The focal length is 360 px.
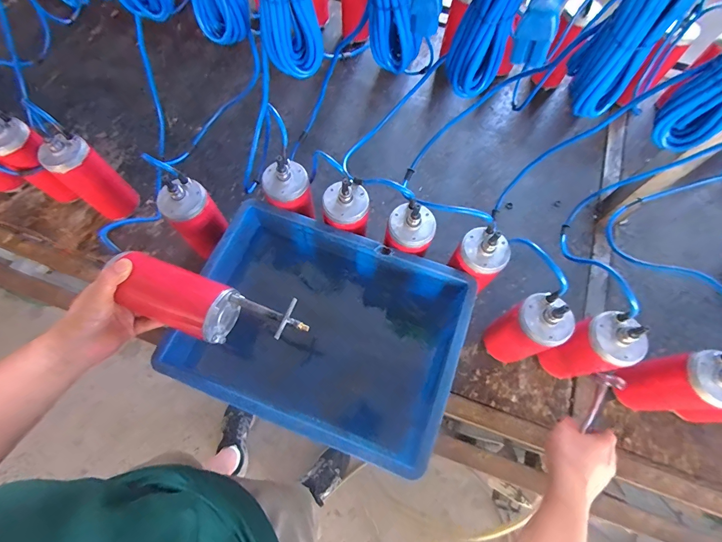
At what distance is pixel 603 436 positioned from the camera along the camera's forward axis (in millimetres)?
494

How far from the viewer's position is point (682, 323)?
2.163 feet

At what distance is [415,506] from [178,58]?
60.06 inches

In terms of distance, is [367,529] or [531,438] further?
[367,529]

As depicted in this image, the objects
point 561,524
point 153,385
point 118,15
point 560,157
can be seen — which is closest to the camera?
point 561,524

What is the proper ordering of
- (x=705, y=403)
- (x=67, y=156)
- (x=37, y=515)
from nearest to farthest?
(x=37, y=515), (x=705, y=403), (x=67, y=156)

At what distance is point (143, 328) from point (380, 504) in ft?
3.523

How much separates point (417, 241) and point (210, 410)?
1123 millimetres

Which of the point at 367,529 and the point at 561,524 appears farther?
the point at 367,529

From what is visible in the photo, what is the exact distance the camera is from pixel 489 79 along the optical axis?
1.390 ft

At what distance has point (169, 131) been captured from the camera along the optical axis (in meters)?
0.796

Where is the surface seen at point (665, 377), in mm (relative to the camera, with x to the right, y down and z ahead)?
(450, 157, 525)

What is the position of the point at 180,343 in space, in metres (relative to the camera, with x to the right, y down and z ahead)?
(-0.272, 0.110, 0.535)

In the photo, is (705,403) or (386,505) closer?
(705,403)

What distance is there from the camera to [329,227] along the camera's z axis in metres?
0.571

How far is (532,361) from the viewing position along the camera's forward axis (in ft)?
2.113

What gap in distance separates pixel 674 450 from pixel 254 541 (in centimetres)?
66.6

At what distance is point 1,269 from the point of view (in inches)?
26.46

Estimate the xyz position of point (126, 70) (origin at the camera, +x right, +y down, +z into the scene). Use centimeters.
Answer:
(-57.8, -49.4, 87.6)

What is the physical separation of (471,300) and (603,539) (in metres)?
1.224

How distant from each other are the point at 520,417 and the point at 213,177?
2.509 ft

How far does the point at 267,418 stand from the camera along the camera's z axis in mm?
475

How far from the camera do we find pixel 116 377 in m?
1.308
